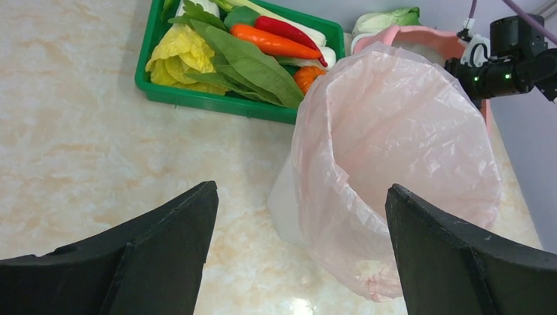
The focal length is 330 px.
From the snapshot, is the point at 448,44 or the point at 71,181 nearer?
the point at 71,181

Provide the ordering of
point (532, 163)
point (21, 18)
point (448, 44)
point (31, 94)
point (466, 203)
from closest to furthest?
point (466, 203) → point (31, 94) → point (21, 18) → point (448, 44) → point (532, 163)

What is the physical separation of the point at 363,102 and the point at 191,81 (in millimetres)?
292

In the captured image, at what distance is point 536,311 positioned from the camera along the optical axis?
0.053 m

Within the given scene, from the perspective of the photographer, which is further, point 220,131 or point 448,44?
point 448,44

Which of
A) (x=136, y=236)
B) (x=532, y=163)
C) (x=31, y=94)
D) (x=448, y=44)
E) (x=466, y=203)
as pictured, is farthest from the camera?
(x=532, y=163)

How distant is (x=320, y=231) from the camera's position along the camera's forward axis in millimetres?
329

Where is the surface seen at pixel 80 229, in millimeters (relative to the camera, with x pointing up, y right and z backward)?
(-98, -269, -459)

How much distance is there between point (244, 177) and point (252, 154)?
4.5 centimetres

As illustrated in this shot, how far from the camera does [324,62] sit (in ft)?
2.067

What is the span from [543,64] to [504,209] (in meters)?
0.421

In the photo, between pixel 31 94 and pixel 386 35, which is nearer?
pixel 31 94

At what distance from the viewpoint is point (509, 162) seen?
801 millimetres

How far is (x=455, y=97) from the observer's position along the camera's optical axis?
376 millimetres

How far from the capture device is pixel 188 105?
562 millimetres

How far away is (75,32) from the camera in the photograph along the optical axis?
559 millimetres

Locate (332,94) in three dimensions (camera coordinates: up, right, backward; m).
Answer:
(0.065, 0.056, -0.333)

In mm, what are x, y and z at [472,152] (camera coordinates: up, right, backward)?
(6, 227, -366)

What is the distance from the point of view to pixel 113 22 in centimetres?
58.8

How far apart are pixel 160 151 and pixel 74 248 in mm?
473

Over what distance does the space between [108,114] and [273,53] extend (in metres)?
0.287

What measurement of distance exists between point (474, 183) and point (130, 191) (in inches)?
18.26

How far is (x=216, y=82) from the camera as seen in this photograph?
0.511 m
